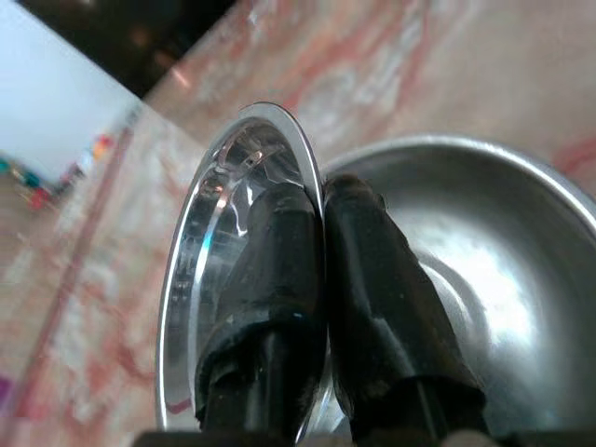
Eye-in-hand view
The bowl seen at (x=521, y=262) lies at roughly 14 centimeters from the camera.
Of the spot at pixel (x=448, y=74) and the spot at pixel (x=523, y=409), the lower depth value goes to the spot at pixel (x=523, y=409).
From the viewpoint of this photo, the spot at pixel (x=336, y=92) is 31 centimeters away.
